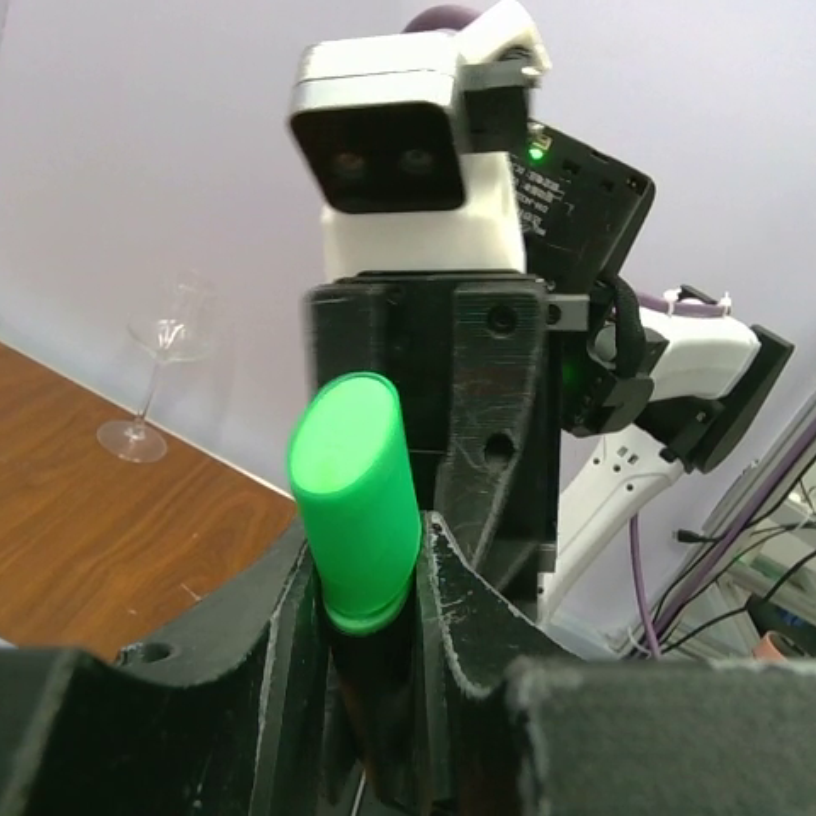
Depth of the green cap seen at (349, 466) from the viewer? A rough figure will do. About 10 cm from the camera.
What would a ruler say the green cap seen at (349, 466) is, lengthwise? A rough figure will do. 4 cm.
